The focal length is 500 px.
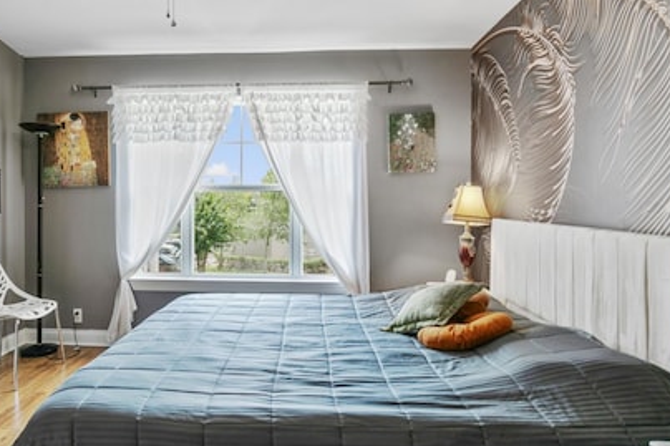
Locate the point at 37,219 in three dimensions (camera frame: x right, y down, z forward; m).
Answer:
(-2.55, -0.03, 3.93)

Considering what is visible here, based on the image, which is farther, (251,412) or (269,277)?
(269,277)

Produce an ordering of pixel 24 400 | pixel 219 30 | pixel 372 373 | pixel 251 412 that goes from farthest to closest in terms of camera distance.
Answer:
pixel 219 30, pixel 24 400, pixel 372 373, pixel 251 412

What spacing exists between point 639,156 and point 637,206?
20 cm

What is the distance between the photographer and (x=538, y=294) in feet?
9.17

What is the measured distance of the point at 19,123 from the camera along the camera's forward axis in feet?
12.4

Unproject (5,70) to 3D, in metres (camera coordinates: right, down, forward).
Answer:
(-2.69, -1.25, 3.68)

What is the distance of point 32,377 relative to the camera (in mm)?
3306

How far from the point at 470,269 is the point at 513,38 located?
1.64m

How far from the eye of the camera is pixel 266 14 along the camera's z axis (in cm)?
336

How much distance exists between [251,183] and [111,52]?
1.59m

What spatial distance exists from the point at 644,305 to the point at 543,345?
37 centimetres

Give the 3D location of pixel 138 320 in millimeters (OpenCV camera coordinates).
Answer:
(-1683, 832, 4053)

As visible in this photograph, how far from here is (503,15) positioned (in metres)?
3.46

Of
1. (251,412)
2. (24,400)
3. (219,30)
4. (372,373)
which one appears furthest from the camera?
(219,30)

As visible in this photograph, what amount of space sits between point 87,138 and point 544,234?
345cm

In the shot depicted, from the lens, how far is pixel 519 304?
3044mm

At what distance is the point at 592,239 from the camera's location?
228cm

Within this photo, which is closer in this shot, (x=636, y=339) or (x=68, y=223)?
(x=636, y=339)

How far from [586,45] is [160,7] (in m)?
2.53

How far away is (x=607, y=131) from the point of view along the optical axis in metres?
2.37

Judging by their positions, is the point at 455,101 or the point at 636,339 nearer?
the point at 636,339

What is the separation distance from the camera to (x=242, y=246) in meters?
4.19
